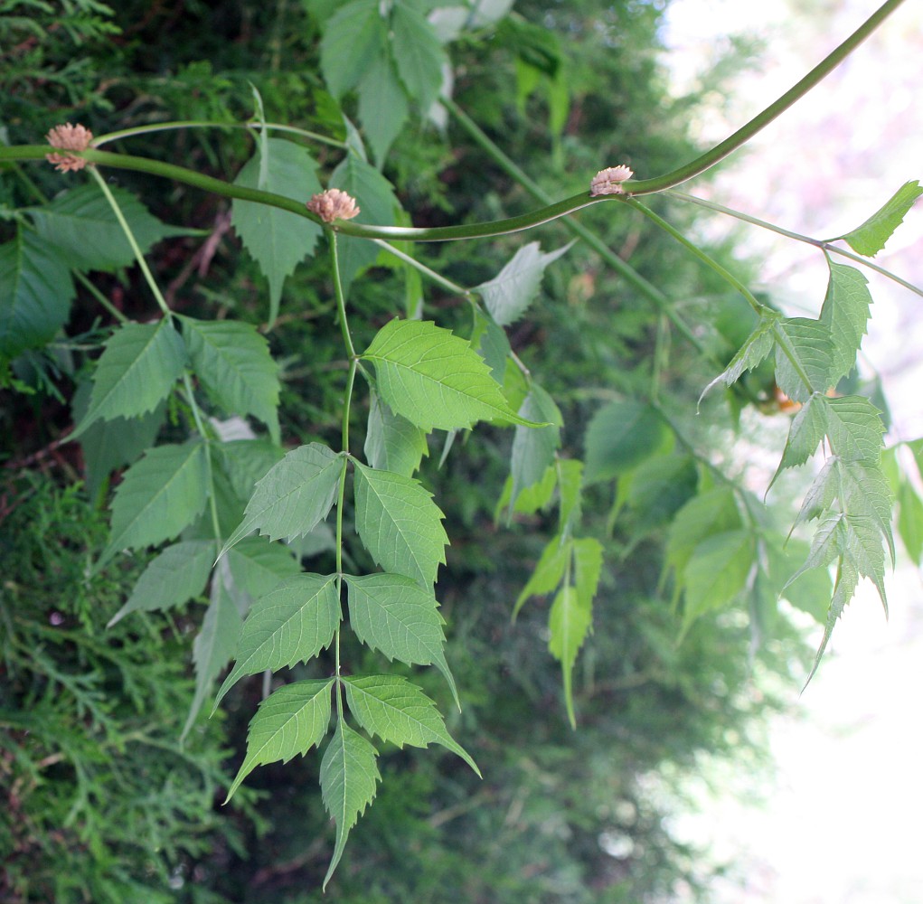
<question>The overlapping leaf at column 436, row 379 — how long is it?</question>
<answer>58 millimeters</answer>
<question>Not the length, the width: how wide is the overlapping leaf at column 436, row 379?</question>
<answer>30 millimeters</answer>
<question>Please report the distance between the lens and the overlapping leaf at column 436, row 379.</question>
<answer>368 millimeters</answer>
